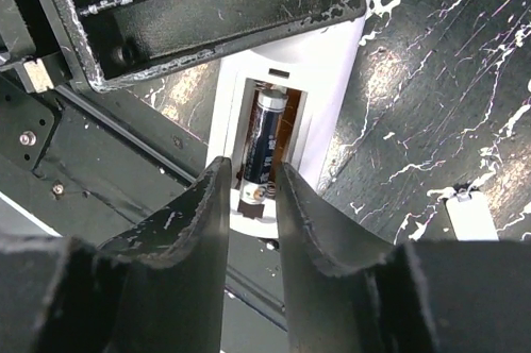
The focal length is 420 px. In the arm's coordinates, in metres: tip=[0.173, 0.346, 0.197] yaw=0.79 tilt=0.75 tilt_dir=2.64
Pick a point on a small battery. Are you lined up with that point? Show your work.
Small battery: pixel (272, 101)
Spot straight below the gripper: (250, 172)
Error right in the image ≈ 0.009 m
Error up in the image ≈ 0.026 m
Image right, in the arm's axes = (cos(yaw), sin(yaw)) = (cos(0.79), sin(0.79)) = (0.704, 0.710)
Image up, in the arm's axes = (-sin(yaw), cos(yaw)) = (-0.710, 0.704)
Move = error right · image right + error up · image up = 0.009 · (0.704, 0.710) + 0.026 · (-0.710, 0.704) = (-0.012, 0.025) m
Goal = tip + move = (0.173, 0.346) + (-0.012, 0.025) = (0.161, 0.371) m
Length of the move = √((-0.012)² + 0.025²) = 0.028 m
Lined up (within 0.02 m)? 0.028 ≥ 0.02, so no
